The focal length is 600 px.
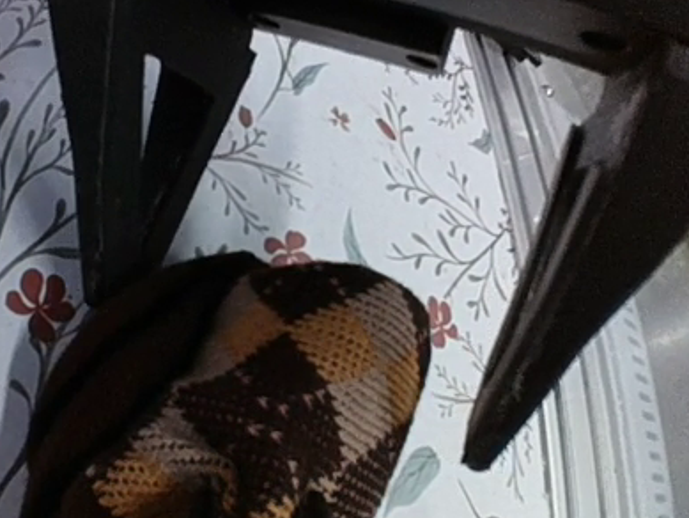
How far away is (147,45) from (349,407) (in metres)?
0.073

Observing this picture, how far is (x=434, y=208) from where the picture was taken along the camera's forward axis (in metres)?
0.232

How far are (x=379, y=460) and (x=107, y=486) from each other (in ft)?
0.157

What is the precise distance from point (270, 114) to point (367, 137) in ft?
0.150

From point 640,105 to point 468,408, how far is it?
0.463 feet

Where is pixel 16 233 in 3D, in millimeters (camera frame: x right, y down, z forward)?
(-71, -5, 118)

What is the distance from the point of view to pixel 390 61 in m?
0.133

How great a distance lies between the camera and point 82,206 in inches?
4.12

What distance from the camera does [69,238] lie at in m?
0.127

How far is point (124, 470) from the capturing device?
3.46 inches

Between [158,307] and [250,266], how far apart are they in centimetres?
2.2

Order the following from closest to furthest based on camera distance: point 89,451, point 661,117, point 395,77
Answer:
point 661,117
point 89,451
point 395,77

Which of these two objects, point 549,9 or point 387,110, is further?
point 387,110

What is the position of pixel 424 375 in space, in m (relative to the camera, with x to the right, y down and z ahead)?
(0.016, 0.023, 0.120)

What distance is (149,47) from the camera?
10.1 centimetres

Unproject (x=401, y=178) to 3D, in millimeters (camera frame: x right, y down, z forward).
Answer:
(21, -30, 225)

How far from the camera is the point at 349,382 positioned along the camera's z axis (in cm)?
10.1

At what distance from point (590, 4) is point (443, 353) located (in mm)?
143

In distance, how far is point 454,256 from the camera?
0.228 meters

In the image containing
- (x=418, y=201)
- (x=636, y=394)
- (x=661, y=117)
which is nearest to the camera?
(x=661, y=117)

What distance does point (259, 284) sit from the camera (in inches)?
4.53

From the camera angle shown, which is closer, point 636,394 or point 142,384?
point 142,384

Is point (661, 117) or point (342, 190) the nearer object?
point (661, 117)
